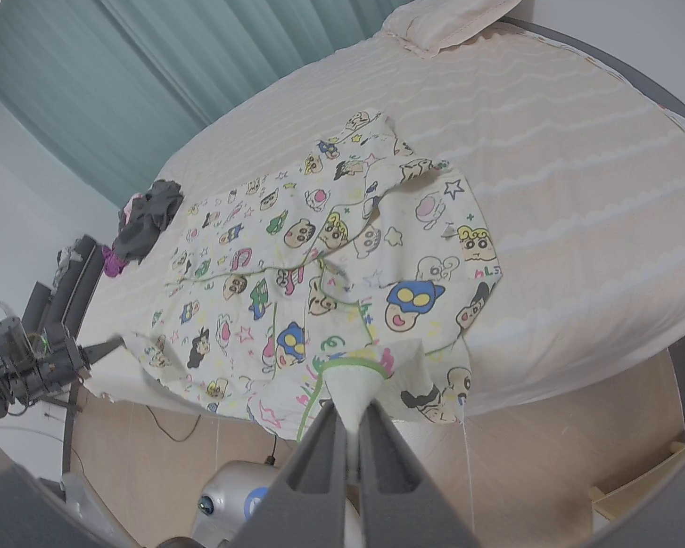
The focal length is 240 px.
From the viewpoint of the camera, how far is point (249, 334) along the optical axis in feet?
0.942

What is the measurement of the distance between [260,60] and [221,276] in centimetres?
159.6

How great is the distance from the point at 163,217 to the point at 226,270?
0.492 metres

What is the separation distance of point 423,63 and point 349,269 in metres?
0.603

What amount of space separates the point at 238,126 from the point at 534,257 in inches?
42.82

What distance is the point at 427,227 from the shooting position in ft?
0.847

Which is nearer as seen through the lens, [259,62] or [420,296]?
[420,296]

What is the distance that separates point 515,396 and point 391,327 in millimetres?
188

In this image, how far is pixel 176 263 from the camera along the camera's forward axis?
0.480 m

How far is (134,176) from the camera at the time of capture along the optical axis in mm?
1711

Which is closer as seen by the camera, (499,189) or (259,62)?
(499,189)

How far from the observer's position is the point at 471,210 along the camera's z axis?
0.238 meters

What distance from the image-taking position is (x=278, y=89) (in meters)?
0.951

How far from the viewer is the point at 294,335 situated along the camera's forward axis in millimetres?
255

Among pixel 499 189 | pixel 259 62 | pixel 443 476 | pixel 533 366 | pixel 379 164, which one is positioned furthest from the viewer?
pixel 259 62

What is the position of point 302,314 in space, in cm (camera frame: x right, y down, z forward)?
(-4.3, 4.3, 25.7)

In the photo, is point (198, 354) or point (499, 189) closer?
point (499, 189)

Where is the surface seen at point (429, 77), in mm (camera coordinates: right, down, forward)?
(191, -434, 431)

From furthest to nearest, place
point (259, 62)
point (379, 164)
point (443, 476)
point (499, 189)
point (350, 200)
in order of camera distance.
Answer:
point (259, 62)
point (443, 476)
point (350, 200)
point (379, 164)
point (499, 189)

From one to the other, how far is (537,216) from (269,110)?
0.938 metres

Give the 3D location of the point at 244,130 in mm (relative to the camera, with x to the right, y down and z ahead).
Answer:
(-364, -532, 792)

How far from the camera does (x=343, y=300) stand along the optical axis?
9.32 inches

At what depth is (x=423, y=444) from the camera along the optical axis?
0.490m
